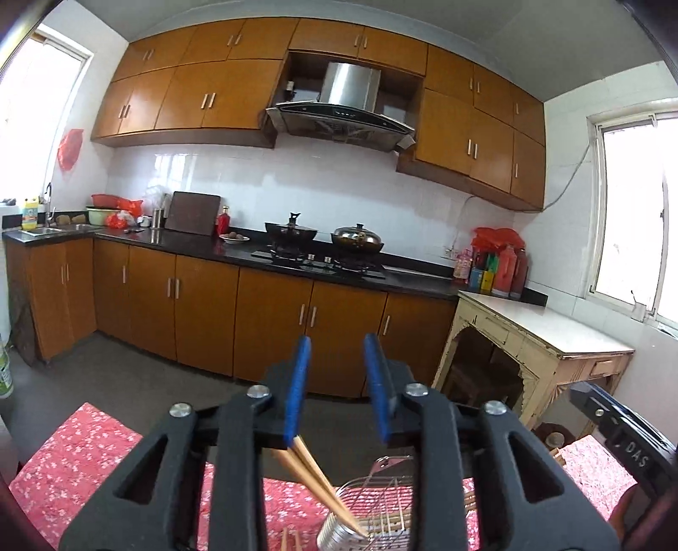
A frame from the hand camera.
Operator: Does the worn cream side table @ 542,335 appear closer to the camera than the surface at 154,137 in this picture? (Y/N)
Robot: Y.
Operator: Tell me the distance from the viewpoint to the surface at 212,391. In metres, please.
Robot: 1.228 metres.
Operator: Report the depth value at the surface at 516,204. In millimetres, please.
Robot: 1605 millimetres.
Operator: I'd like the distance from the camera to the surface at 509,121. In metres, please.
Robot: 1.339 metres.
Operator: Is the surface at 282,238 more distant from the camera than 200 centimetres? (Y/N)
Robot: N.
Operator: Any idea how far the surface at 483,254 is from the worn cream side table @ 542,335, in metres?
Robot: 1.211 metres.
